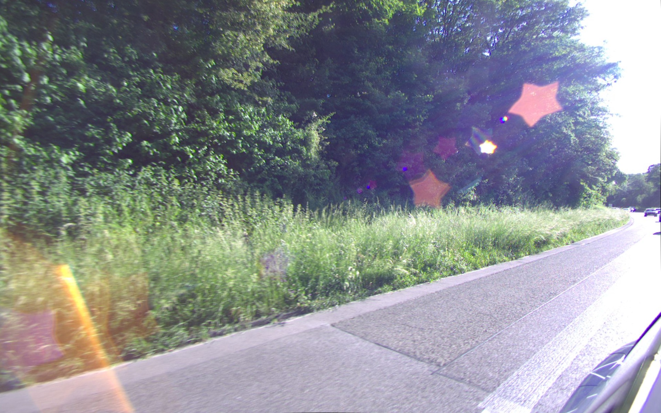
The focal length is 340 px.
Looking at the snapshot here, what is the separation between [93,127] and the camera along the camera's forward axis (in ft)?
22.1

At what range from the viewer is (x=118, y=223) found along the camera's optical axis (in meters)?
5.80

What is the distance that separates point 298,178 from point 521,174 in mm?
19208

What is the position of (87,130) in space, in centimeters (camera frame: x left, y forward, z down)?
(478, 686, -140)

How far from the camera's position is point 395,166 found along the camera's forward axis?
1351 centimetres

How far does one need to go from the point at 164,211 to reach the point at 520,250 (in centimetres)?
1062

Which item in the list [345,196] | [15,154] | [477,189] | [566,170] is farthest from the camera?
[566,170]

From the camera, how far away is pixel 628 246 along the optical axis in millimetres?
13273

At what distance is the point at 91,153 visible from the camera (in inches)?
280

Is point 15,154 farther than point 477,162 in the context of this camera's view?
No

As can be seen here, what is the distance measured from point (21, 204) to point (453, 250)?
28.3 ft

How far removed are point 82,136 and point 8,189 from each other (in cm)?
172

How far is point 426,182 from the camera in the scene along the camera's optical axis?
14.9 meters

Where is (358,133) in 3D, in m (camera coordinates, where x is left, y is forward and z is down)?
(-1.18, 12.53, -2.44)

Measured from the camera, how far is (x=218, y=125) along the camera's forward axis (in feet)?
27.2

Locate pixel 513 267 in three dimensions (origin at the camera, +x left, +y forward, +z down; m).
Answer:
(-4.74, 8.66, 1.58)

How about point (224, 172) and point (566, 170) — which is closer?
point (224, 172)

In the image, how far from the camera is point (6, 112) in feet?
19.5

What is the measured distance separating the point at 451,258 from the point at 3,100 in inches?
366

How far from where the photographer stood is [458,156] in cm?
1811

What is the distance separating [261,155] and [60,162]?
4423 mm

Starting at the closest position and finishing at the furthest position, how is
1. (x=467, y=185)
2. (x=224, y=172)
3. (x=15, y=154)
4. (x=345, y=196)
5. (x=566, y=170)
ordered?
(x=15, y=154)
(x=224, y=172)
(x=345, y=196)
(x=467, y=185)
(x=566, y=170)

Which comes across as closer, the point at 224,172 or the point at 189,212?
the point at 189,212
